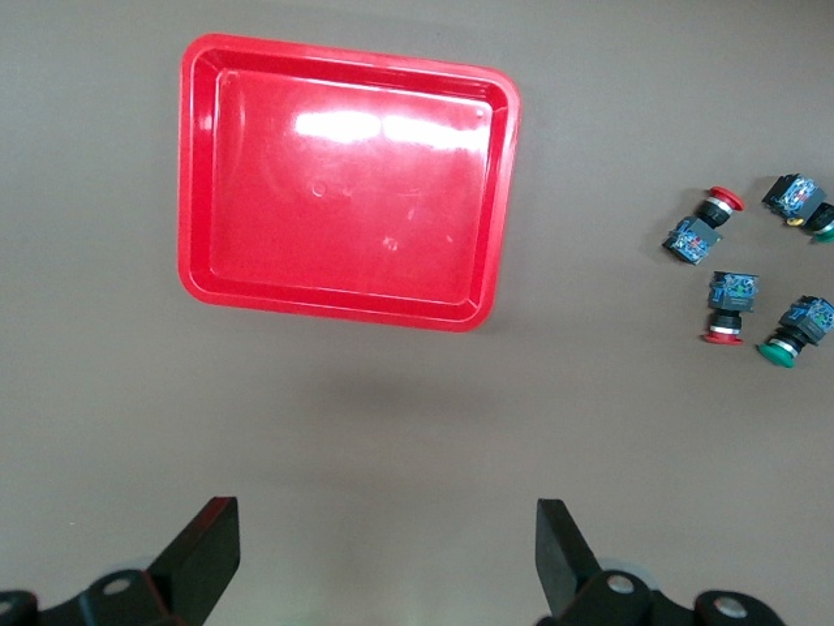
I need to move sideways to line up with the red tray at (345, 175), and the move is seven centimetres to the left.
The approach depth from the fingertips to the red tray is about thirty-eight centimetres.
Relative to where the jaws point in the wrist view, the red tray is eighteen centimetres up.
